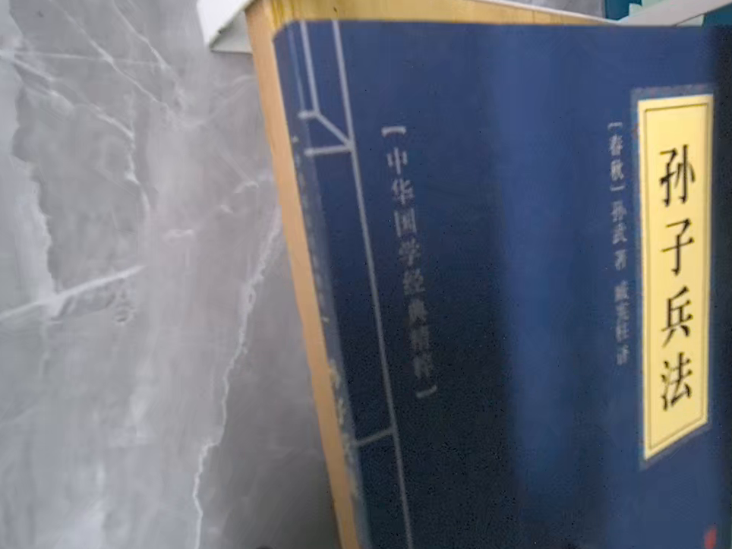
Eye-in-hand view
the navy book at 503,313 camera range = 11.0 cm
estimated 3D distance, the spot at pixel 60,36 to the navy book at 503,313 = 13.2 cm
camera depth of the spot at pixel 636,80 = 12.6 cm
lens-to-spot at pixel 4,415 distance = 13.6 cm
3D dist the spot at pixel 4,415 to the spot at pixel 548,67 = 15.3 cm
range to the spot at pixel 548,67 = 11.2 cm
